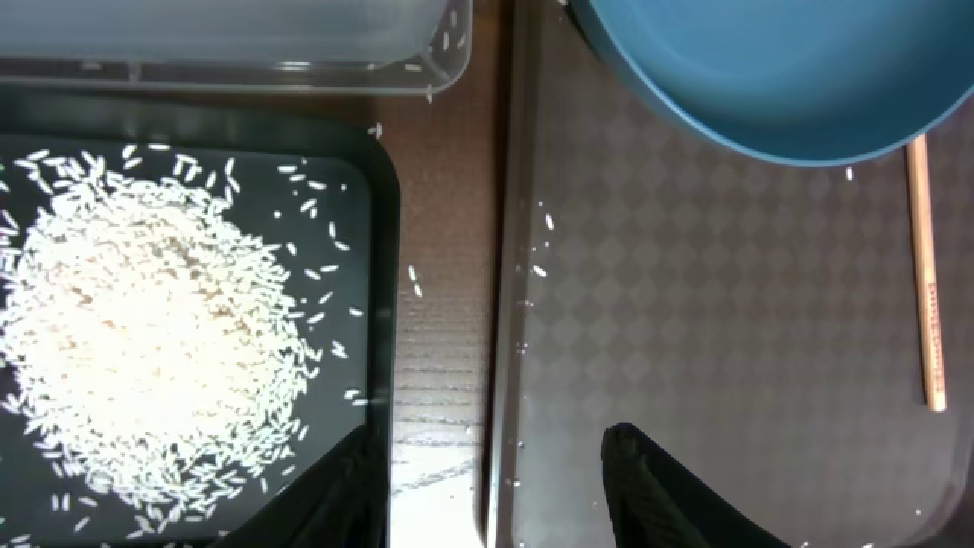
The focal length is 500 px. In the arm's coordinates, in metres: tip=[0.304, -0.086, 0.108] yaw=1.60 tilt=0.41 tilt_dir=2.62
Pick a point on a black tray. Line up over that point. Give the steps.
Black tray: at (66, 124)
Where the gripper would land: (425, 323)
Gap right in the picture ≈ -0.126 m
Gap up in the picture ≈ 0.077 m
Picture right, in the arm's axes = (cos(yaw), sin(yaw)) = (cos(1.60), sin(1.60)) = (-0.029, 1.000)
Picture up, in the arm's axes = (-sin(yaw), cos(yaw)) = (-1.000, -0.029)
Move = gap right × picture right + gap up × picture up = -0.126 × (-0.029, 1.000) + 0.077 × (-1.000, -0.029) = (-0.073, -0.128) m
Target = tip + move = (0.304, -0.086) + (-0.073, -0.128) = (0.231, -0.214) m
Length of the move = √((-0.073)² + (-0.128)²) = 0.147 m
Lined up before the move (within 0.02 m)? 0.147 ≥ 0.02, so no
